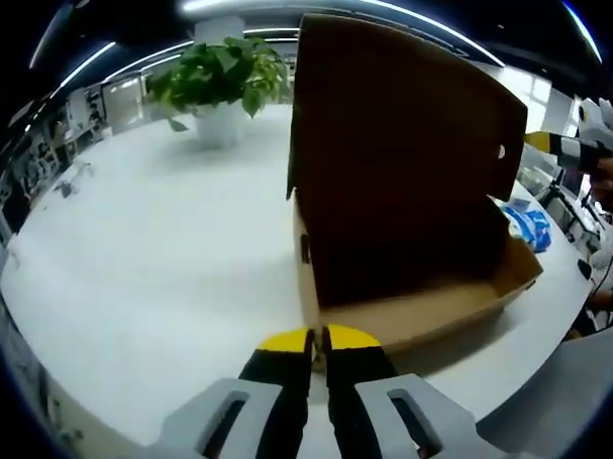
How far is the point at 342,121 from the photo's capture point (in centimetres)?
17.4

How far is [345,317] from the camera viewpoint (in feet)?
0.625

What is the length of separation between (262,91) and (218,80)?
10.8 cm

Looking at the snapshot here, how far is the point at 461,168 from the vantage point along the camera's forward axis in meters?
0.206

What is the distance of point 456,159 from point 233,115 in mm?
483

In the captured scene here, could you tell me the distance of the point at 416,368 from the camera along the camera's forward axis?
15.9 cm

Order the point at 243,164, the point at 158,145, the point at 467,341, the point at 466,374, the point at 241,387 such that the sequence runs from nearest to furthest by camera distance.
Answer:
the point at 241,387 < the point at 466,374 < the point at 467,341 < the point at 243,164 < the point at 158,145

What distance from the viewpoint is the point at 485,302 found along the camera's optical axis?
7.42 inches

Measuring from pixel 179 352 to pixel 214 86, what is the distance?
47.4 centimetres

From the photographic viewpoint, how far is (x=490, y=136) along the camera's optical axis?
179 mm

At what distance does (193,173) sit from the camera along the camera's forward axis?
16.22 inches

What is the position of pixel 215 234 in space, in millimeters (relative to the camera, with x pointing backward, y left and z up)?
(-283, 129, -7)

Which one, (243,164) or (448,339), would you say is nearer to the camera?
(448,339)

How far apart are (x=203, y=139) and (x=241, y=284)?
453mm

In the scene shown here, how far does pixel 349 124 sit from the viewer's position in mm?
176

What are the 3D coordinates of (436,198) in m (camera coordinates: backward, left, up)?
(-0.227, -0.160, 0.039)

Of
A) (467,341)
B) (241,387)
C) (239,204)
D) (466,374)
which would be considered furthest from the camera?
(239,204)

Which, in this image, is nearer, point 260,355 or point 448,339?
point 260,355

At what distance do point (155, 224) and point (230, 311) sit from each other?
218 mm

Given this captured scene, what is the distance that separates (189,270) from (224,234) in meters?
0.073

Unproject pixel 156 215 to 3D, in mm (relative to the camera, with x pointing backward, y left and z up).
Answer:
(-309, 267, 26)

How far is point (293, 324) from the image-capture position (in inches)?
7.84

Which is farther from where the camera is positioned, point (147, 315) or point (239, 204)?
point (239, 204)
